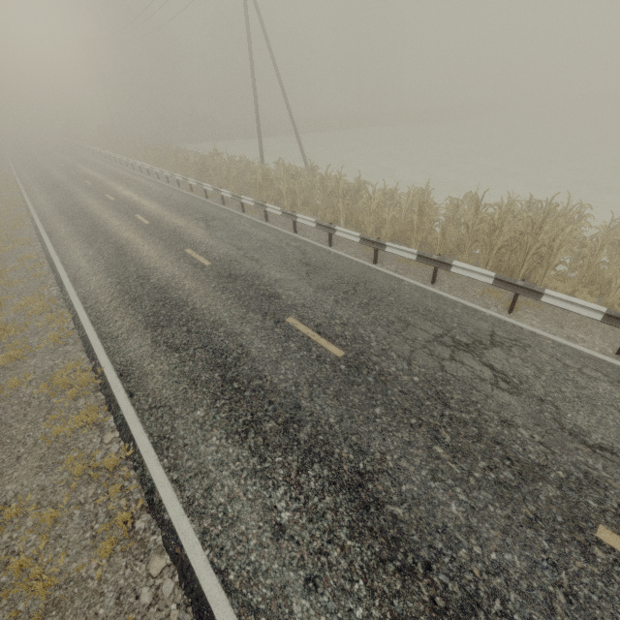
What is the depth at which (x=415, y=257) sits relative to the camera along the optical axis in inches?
333

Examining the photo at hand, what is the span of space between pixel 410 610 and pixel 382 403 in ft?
8.33

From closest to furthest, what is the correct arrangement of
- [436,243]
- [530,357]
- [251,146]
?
[530,357] < [436,243] < [251,146]

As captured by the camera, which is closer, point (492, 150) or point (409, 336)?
point (409, 336)

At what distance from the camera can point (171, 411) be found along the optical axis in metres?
5.41

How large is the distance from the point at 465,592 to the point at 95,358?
294 inches

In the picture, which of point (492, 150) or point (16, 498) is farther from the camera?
point (492, 150)

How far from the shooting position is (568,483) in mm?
4027

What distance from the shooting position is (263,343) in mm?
6641

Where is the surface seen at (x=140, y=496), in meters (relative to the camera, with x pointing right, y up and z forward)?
(-2.41, -2.66, 4.42)

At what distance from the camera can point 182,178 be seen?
60.8ft

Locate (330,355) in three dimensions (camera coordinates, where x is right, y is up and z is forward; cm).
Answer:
(42, -90, 622)

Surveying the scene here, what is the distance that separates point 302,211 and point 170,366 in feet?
34.5

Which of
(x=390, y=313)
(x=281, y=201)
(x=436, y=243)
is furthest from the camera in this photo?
(x=281, y=201)

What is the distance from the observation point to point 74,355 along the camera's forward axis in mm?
7047

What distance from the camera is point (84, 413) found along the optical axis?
18.5ft

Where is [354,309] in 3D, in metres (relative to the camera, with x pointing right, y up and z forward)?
(1.07, 0.01, 7.50)

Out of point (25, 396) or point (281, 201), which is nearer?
point (25, 396)

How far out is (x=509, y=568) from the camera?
3.37 meters
